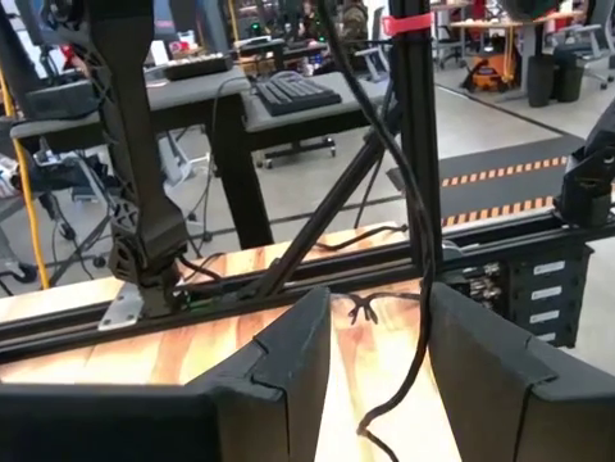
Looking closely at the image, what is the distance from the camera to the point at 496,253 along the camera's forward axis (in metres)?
0.56

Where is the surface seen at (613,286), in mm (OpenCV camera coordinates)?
(1178, 215, 1496)

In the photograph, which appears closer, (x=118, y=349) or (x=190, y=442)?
(x=190, y=442)

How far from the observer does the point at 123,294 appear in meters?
0.62

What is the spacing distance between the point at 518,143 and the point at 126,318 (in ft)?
10.27

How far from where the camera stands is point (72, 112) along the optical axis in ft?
2.69

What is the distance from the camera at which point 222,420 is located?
1.38 inches

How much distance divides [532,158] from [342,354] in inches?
108.67

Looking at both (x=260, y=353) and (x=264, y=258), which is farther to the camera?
(x=264, y=258)

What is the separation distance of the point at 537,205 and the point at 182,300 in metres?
2.08

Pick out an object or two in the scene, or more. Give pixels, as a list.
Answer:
- cord [422, 295]
- strand [422, 326]

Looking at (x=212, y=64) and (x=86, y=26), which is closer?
(x=86, y=26)

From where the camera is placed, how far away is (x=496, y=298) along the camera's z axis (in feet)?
1.95

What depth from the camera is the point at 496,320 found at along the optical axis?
0.08 m

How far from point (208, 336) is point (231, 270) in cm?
15.3

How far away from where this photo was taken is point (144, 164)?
0.47m

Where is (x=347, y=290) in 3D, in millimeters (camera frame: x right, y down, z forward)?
(55, 80, 553)

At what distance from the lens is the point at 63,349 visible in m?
0.57
